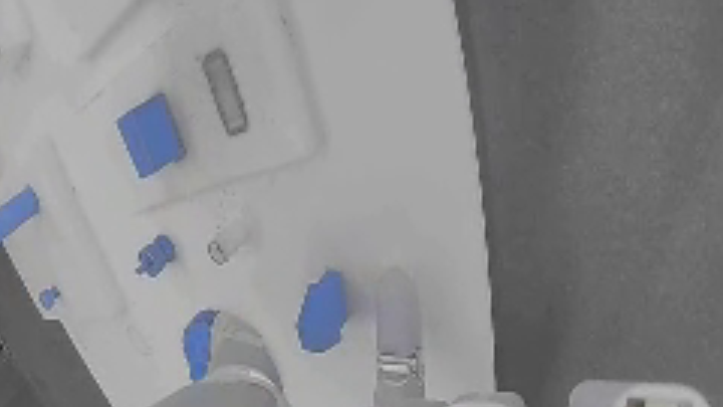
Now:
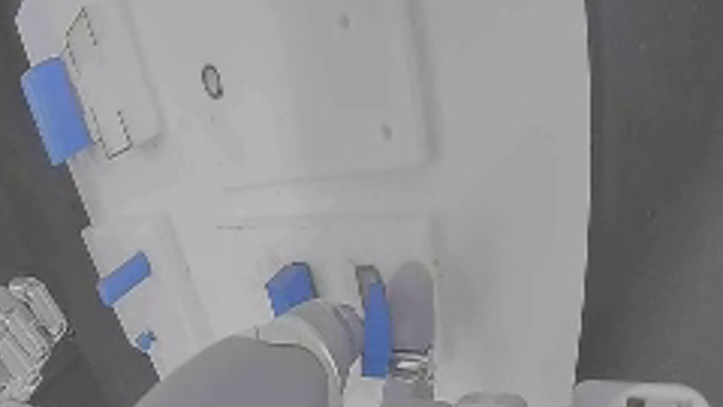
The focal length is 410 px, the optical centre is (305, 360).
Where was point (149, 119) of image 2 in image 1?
[16, 22]
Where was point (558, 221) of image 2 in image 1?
out of view
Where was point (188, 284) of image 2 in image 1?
[73, 203]
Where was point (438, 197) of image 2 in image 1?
out of view
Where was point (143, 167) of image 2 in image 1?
[21, 90]
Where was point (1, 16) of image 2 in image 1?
out of view
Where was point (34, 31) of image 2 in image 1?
out of view
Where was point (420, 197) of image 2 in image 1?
out of view
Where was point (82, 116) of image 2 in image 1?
out of view
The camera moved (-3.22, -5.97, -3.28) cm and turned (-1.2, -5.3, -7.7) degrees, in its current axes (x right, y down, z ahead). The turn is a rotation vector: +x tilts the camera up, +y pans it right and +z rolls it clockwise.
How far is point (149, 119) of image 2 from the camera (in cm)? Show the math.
Same point in image 1: (16, 22)
Lens distortion: too large to triangulate
Depth by eye ≈ 20.2 cm
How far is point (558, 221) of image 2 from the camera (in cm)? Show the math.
Same point in image 1: out of view, so can't triangulate
Depth by eye ≈ 10.7 cm
